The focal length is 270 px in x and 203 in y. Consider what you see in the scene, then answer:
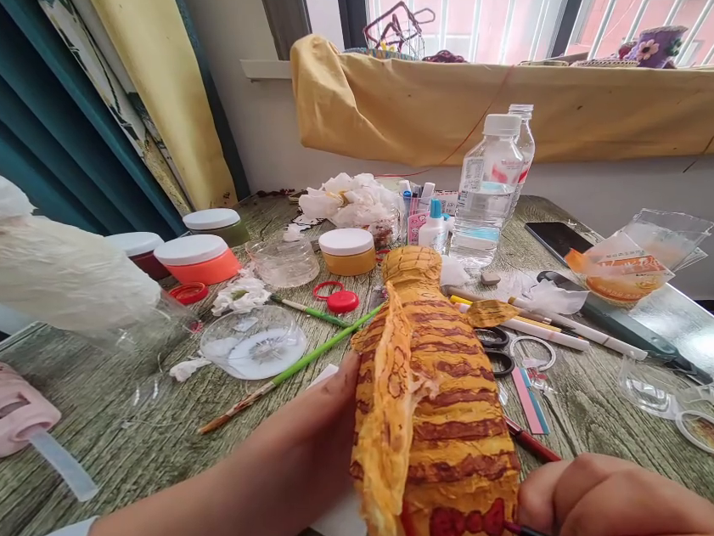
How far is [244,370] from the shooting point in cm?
24.0

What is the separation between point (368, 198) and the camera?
0.361 metres

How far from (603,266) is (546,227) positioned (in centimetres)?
20.8

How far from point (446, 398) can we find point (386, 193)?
341mm

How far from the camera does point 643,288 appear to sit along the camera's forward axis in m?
0.224

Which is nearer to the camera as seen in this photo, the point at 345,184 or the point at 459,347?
the point at 459,347

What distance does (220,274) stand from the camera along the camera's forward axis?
370mm

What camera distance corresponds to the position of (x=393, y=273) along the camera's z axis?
174mm

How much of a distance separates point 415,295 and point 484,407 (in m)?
0.073

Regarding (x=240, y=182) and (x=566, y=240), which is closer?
(x=566, y=240)

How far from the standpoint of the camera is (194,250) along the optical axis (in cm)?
35.4

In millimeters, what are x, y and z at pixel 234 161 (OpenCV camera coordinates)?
(-232, -279, 598)

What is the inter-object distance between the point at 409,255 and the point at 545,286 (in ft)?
0.572

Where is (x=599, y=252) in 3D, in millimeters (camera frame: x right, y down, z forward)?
(255, -22, 238)

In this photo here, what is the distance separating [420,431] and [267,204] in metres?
0.621

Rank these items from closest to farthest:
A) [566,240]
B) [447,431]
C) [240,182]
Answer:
[447,431], [566,240], [240,182]

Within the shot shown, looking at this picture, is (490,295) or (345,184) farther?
(345,184)

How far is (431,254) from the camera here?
0.176 m

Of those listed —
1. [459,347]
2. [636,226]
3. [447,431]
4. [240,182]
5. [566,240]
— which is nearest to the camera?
[447,431]

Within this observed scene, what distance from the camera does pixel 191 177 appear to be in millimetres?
495

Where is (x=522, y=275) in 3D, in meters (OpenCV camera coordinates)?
(0.208, 0.013, 0.308)

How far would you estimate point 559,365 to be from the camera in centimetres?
19.9

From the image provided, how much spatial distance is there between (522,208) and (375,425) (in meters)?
0.586
